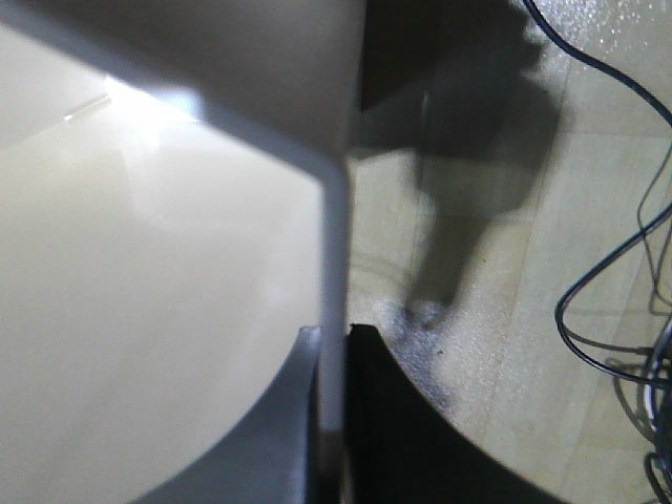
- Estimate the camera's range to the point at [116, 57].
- 8.0 cm
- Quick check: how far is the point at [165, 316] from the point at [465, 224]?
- 47.1 cm
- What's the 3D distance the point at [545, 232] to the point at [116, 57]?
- 62.1 cm
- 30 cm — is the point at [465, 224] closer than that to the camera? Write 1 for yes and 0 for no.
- 0
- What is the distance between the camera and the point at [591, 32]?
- 54.6 cm
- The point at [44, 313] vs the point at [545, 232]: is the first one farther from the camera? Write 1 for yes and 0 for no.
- 0
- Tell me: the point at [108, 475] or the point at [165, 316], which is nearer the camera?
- The point at [108, 475]
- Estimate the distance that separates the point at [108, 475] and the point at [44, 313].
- 9.3 cm
